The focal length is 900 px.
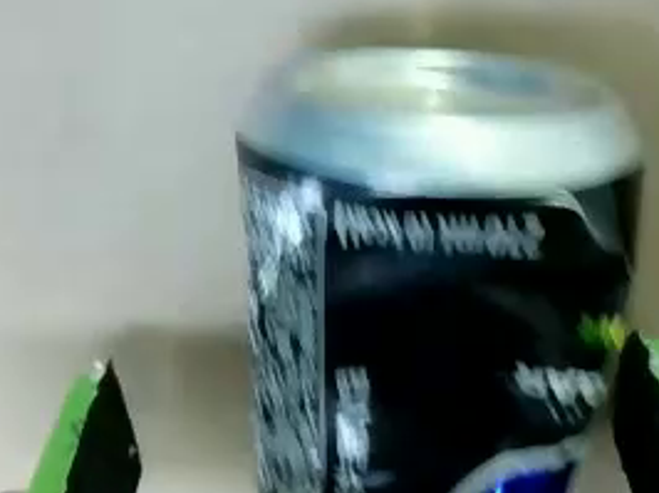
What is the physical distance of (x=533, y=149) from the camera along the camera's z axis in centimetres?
9.7

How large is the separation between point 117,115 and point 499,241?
0.077m

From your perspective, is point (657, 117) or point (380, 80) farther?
point (657, 117)

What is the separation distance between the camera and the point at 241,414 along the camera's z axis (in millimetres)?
167

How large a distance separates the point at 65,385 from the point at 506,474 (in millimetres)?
93

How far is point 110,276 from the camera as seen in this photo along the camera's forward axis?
0.524 ft

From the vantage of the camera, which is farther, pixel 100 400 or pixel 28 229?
pixel 28 229

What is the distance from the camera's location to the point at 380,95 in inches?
3.99

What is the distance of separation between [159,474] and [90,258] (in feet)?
0.151

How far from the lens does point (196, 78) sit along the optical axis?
0.478 feet

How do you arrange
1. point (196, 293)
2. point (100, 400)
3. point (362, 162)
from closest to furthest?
point (362, 162)
point (100, 400)
point (196, 293)

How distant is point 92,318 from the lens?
16.3 centimetres

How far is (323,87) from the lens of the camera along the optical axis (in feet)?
0.342

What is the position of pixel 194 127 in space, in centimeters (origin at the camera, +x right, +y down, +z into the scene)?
(-2.2, -2.0, 14.8)

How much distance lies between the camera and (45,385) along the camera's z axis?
17.0cm

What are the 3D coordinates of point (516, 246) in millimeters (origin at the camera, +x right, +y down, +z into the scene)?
(21, 0, 100)

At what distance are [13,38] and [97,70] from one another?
0.055ft

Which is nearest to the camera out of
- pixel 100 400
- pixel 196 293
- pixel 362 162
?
pixel 362 162

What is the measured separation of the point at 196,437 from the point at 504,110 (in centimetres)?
9.8

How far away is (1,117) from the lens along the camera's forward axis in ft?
0.499

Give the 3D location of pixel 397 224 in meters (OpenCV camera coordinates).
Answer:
(0.007, -0.002, 0.099)

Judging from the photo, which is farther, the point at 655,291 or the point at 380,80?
the point at 655,291

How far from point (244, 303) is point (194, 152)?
28 millimetres
